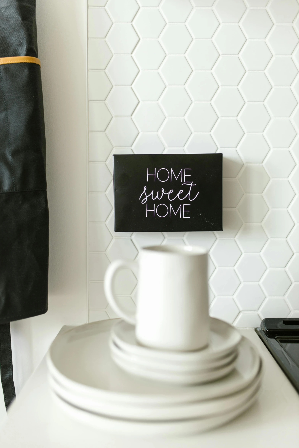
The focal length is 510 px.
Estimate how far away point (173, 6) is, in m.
0.892
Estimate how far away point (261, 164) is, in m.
0.922
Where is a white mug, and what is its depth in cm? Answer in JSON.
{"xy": [167, 297], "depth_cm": 59.4}
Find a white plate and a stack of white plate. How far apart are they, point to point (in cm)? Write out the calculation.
White plate: pixel (118, 386), depth ≈ 56.7 cm
Stack of white plate: pixel (144, 396), depth ≈ 54.4 cm
Offset across the image ≈ 2.9 cm
Depth offset = 56.7 - 54.4 = 2.3 cm
Straight-line distance = √(offset across the image² + depth offset²) = √(2.9² + 2.3²) = 3.7 cm
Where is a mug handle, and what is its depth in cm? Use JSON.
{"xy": [111, 288], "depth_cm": 62.0}
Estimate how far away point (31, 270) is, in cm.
85.5
